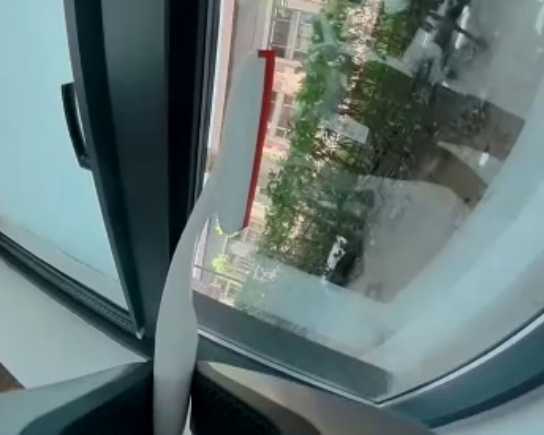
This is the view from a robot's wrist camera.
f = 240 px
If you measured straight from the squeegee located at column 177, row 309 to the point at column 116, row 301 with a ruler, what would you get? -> roughly 562 mm
